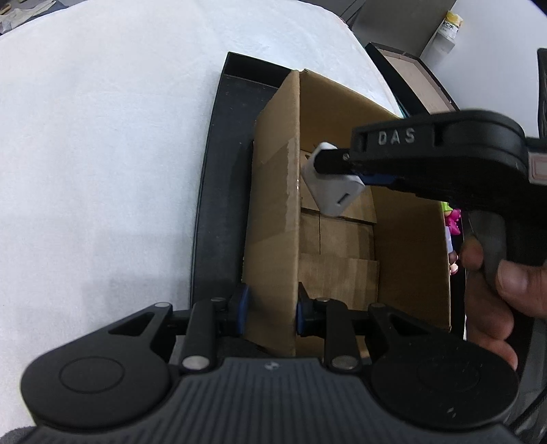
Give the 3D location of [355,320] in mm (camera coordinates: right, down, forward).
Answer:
(33, 37, 94)

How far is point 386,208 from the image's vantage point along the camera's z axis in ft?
0.879

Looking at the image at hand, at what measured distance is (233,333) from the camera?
0.097 m

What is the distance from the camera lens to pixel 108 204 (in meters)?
0.187

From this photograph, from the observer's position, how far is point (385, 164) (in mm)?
106

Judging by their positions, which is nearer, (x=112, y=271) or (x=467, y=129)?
(x=467, y=129)

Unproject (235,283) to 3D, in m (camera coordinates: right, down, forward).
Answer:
(-0.032, 0.047, 0.218)

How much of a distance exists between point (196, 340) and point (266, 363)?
0.024m

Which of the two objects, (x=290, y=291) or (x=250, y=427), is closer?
(x=250, y=427)

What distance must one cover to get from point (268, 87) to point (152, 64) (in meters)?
0.151

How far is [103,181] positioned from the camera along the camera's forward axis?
0.188 metres

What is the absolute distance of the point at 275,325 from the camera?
0.434ft

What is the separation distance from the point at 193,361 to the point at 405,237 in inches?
9.29

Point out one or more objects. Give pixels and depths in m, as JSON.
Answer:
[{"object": "charger", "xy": [333, 182], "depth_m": 0.180}]

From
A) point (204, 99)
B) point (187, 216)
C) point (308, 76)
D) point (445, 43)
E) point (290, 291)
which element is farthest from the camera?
point (445, 43)

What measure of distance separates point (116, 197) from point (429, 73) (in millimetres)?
1015

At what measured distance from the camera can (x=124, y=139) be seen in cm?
20.3

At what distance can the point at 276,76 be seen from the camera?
27.9cm
